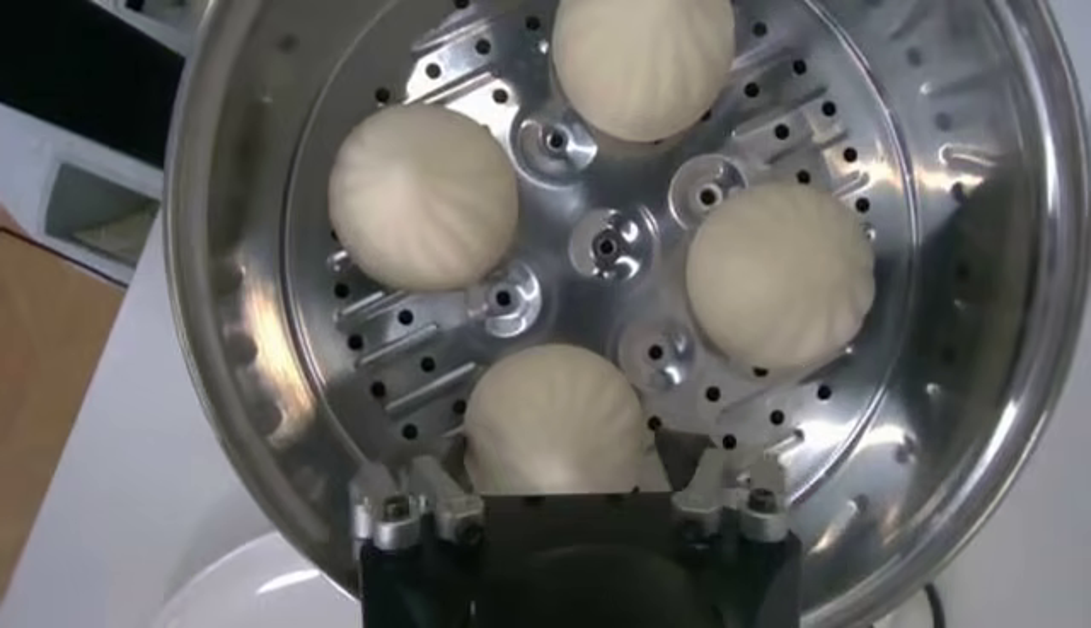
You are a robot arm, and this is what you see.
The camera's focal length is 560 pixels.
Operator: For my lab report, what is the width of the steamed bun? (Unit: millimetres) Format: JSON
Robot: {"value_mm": 73}
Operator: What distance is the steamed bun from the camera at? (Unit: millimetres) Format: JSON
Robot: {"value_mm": 208}
